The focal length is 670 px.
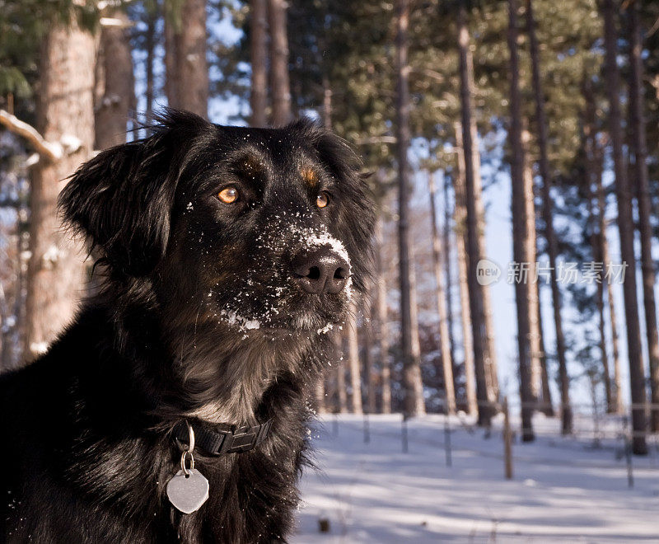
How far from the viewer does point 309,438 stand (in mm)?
3252

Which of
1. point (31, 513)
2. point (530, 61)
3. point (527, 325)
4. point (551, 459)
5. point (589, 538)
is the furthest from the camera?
point (530, 61)

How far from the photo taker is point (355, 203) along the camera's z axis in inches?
143

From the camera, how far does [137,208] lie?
2.90 metres

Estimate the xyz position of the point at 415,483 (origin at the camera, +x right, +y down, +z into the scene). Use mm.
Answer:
(1323, 3248, 10305)

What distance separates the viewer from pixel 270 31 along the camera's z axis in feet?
47.1

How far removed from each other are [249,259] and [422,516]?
5.58 metres

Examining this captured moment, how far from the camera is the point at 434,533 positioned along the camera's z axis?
21.1 feet

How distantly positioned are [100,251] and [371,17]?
20.8 m

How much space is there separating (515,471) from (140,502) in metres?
10.9

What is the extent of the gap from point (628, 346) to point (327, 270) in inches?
501

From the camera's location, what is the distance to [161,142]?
307cm

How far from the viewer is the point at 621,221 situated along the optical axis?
14.1 metres

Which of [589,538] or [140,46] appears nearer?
[589,538]

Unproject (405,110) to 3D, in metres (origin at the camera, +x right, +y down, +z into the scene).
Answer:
(2.25, -4.76, 19.83)

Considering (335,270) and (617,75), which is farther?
(617,75)

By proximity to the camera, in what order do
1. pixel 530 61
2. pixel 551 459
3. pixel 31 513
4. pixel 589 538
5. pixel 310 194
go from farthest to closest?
pixel 530 61 → pixel 551 459 → pixel 589 538 → pixel 310 194 → pixel 31 513

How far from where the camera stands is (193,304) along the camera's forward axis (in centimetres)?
281

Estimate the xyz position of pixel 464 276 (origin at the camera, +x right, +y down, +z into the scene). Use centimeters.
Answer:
(600, 20, 2984)

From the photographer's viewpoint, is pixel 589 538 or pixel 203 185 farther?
pixel 589 538

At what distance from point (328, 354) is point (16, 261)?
31813 millimetres

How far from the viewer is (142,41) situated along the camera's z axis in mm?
24719

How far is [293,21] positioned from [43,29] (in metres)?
16.8
